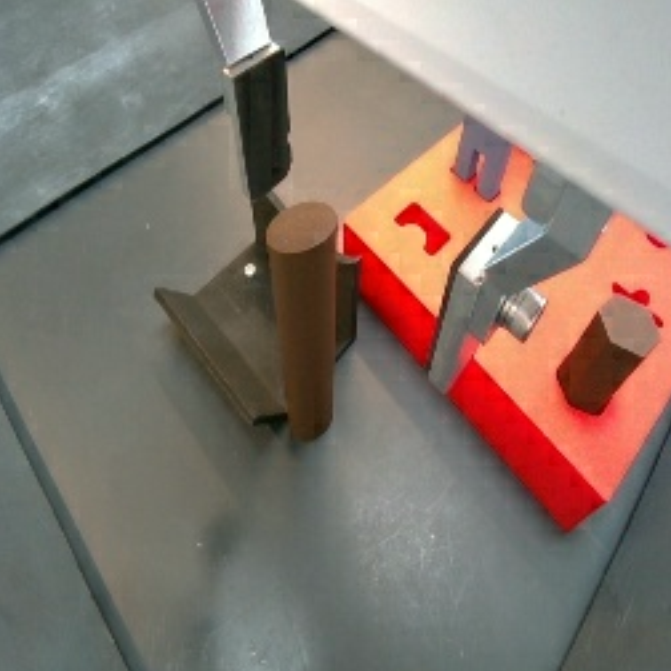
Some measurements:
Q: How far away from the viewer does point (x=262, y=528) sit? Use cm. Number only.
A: 27.7
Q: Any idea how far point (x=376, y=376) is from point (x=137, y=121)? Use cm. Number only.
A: 33.0
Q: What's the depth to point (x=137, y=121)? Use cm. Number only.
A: 43.6
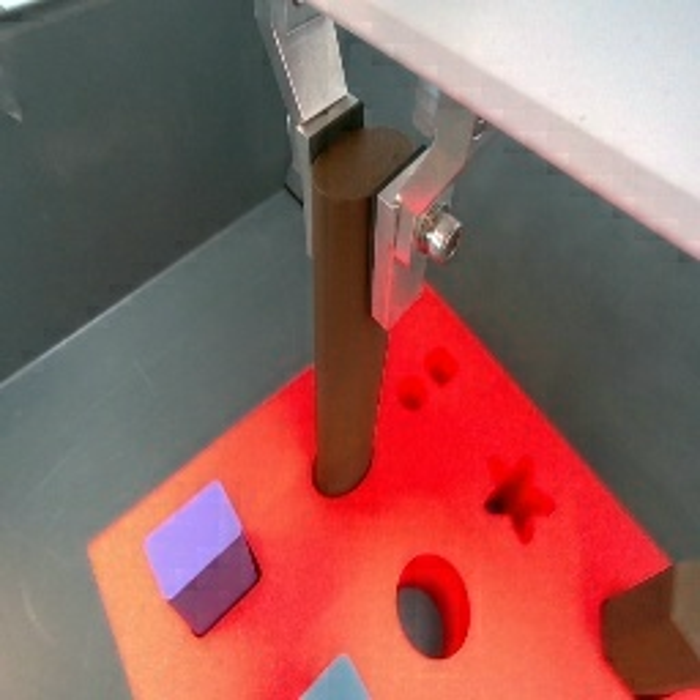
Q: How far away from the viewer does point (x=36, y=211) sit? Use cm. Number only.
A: 27.6
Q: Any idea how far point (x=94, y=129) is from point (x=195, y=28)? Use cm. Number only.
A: 8.8
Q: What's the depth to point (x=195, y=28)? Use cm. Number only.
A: 30.0
